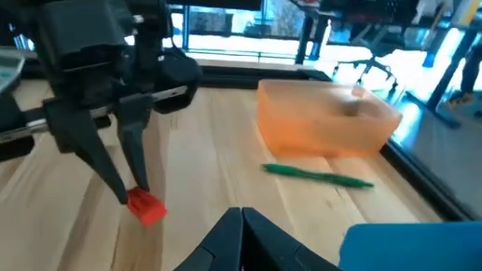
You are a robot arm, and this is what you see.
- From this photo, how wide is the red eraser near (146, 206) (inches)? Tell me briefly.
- Maybe 0.7 in.
